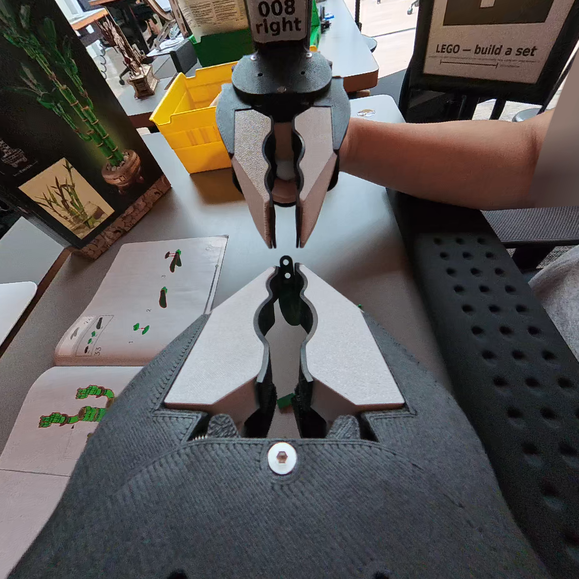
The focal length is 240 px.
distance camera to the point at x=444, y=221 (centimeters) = 28.5
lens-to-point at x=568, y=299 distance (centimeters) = 25.2
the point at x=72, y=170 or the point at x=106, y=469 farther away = point at x=72, y=170
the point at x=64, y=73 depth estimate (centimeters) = 28.9
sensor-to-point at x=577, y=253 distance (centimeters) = 28.4
